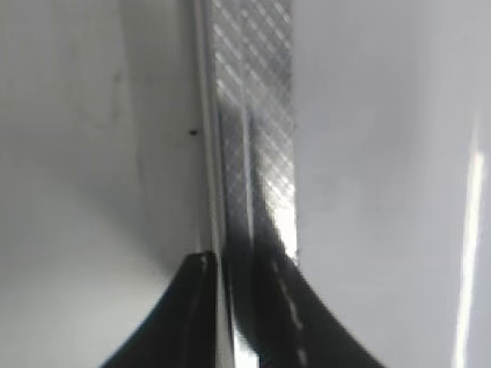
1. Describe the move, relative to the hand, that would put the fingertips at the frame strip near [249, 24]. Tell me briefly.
The move is 3 mm right, 60 mm up and 3 mm forward.
